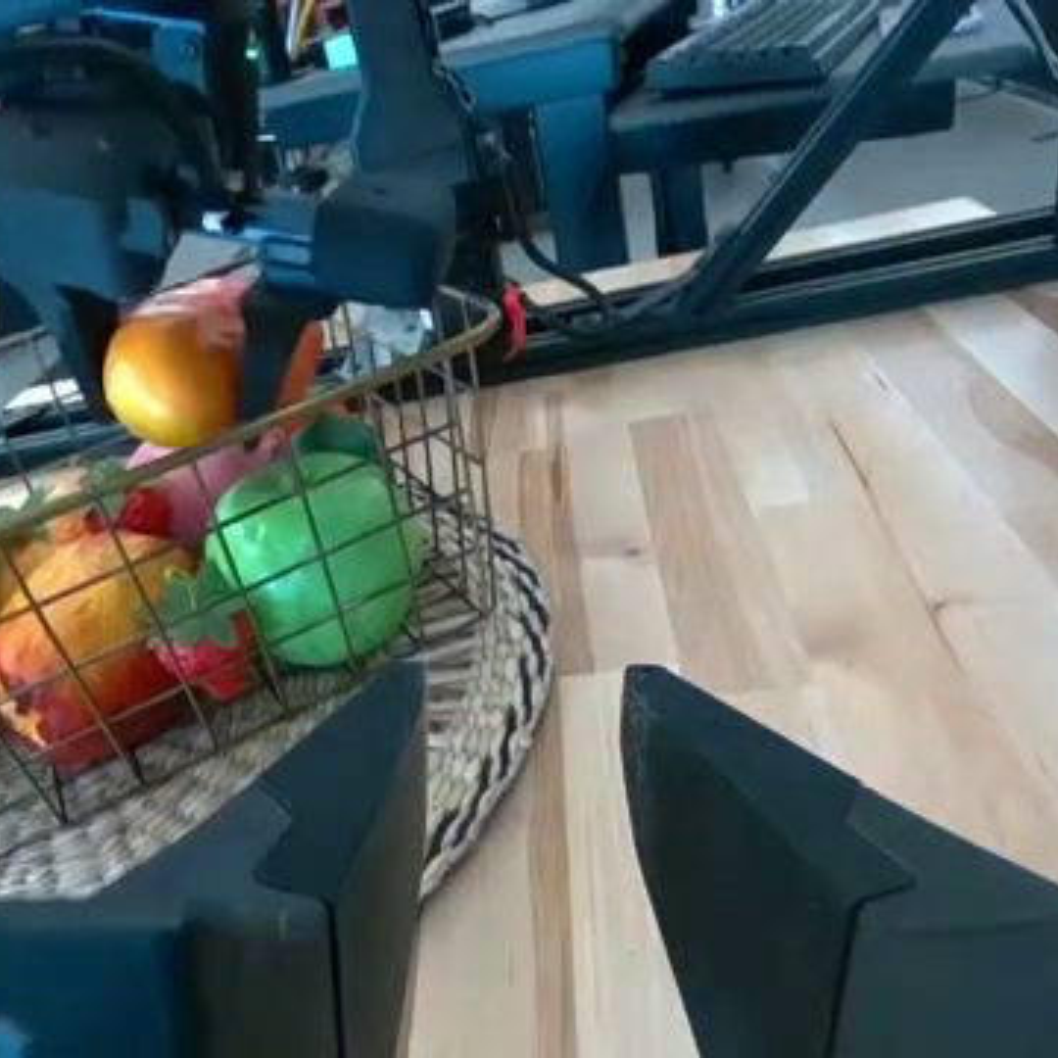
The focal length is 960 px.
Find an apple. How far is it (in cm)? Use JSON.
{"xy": [260, 542], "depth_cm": 34.1}
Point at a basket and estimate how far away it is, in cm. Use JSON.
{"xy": [24, 730], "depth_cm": 33.3}
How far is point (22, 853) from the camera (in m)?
0.33
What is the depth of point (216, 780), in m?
0.34
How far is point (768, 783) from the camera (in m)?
0.07
